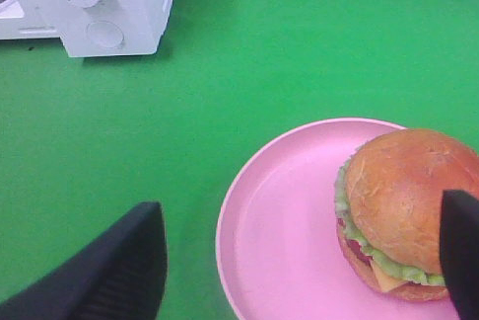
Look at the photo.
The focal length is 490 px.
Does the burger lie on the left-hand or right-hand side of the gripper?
right
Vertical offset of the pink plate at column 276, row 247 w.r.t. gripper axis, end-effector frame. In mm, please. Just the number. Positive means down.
174
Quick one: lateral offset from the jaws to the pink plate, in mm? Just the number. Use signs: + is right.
-11
